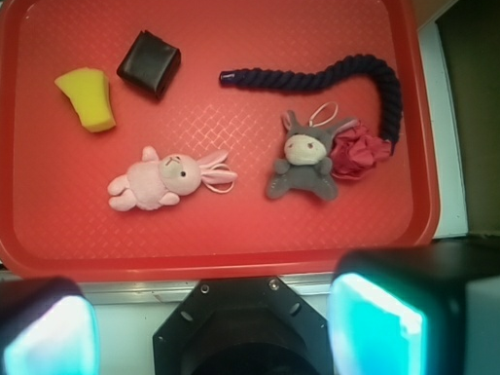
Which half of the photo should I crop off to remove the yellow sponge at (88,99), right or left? left
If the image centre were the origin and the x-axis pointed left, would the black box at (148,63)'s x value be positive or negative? positive
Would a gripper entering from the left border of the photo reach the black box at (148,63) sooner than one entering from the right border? yes
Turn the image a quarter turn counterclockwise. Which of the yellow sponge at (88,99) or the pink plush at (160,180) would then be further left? the yellow sponge
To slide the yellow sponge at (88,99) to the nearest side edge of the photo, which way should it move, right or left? left
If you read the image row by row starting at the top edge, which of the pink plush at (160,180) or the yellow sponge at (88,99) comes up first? the yellow sponge
